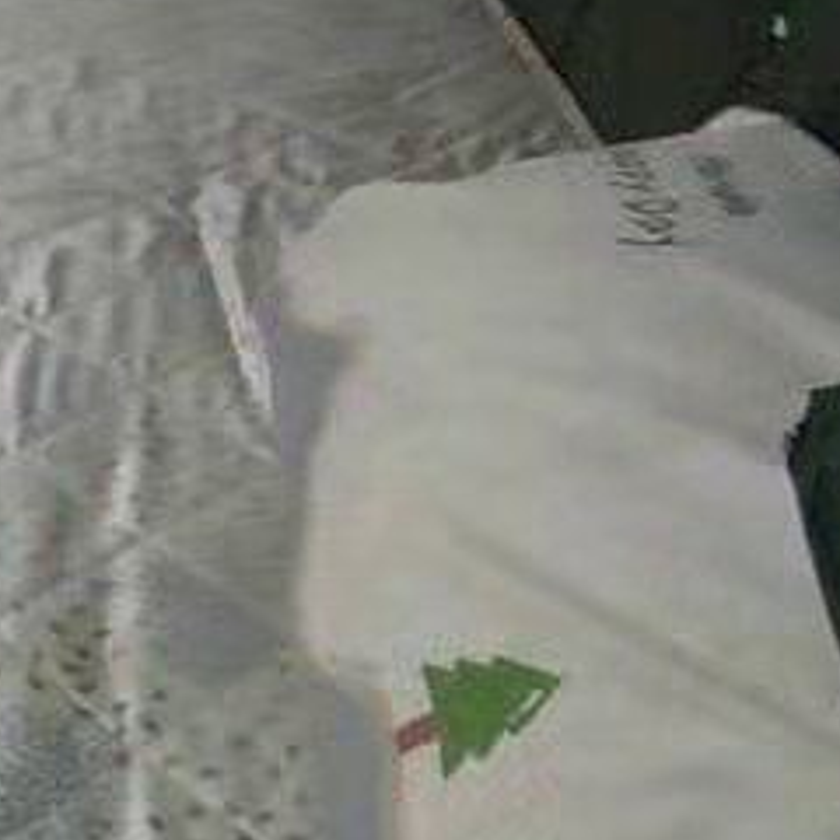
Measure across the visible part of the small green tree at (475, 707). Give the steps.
Actual span ~ 4.5 cm
Endpoints: (425, 726), (557, 678)
Span in pixels = sqrt((557 - 425)**2 + (726 - 678)**2) = 140 px
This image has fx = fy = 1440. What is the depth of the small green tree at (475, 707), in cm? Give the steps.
Distance = focal length * actual span / span in pixels = 1440 * 4.5 / 140 = 46.3 cm
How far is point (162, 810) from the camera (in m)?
0.553
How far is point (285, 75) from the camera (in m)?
1.214
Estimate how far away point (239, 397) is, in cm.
80.7
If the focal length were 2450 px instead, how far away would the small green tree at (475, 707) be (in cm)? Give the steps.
Distance = focal length * actual span / span in pixels = 2450 * 4.5 / 140 = 78.8 cm
